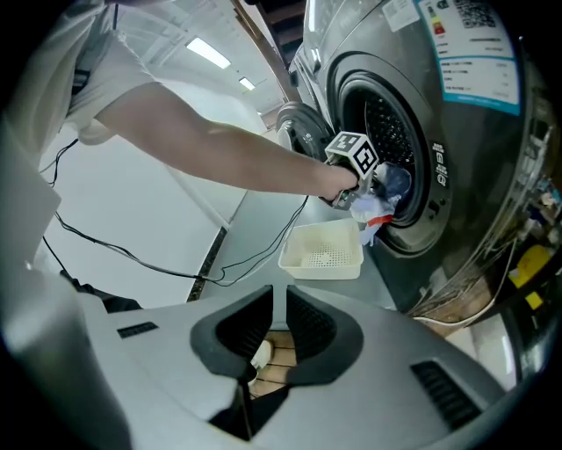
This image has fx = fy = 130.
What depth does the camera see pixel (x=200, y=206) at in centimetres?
115.6 cm.
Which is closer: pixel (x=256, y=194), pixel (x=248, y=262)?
Pixel (x=248, y=262).
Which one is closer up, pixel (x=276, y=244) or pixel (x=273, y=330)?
Pixel (x=273, y=330).
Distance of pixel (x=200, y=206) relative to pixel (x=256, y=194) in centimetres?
88.0 cm.
